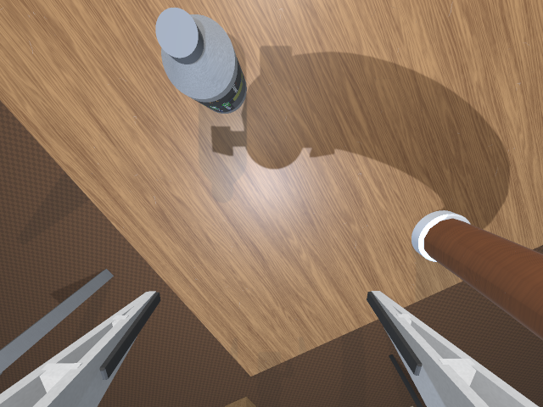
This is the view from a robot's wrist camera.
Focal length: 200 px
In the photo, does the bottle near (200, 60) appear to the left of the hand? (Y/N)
Y
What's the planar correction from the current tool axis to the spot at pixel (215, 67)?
left: 4.2 centimeters; up: 13.2 centimeters
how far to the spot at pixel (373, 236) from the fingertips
32.0 centimeters
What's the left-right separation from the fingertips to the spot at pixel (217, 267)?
left: 9.0 centimeters
